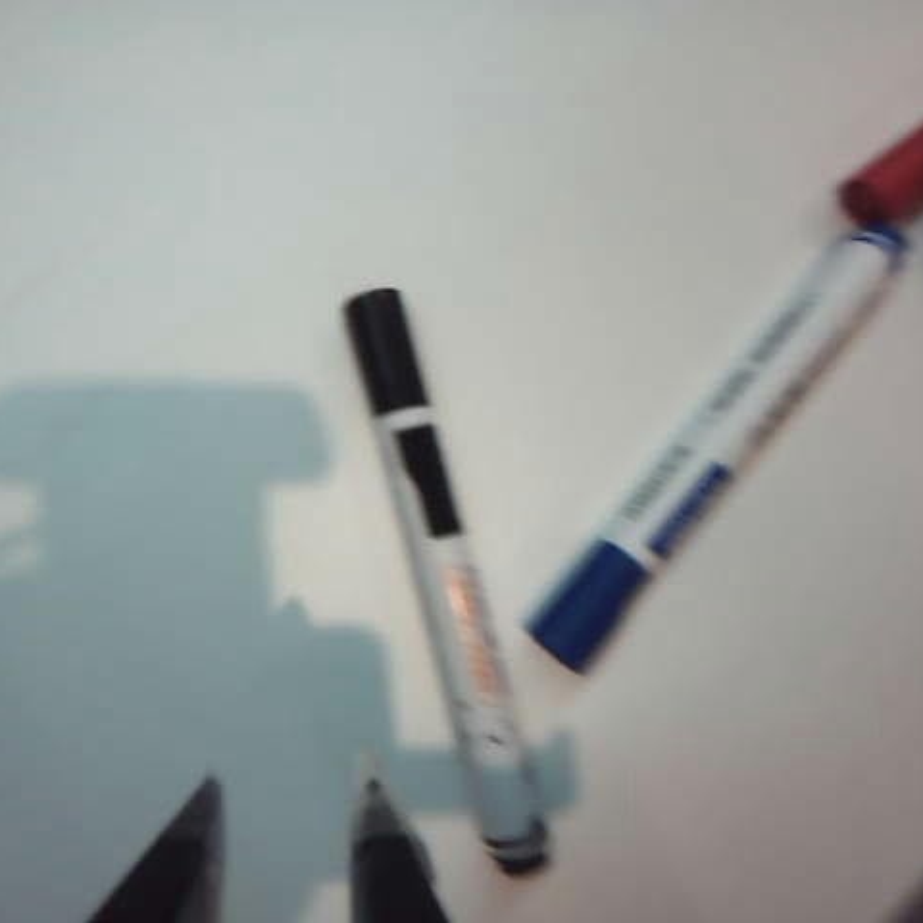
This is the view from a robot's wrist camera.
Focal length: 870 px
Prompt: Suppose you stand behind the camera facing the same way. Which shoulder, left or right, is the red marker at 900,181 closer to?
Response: right

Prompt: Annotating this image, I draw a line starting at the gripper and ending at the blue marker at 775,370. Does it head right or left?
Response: right

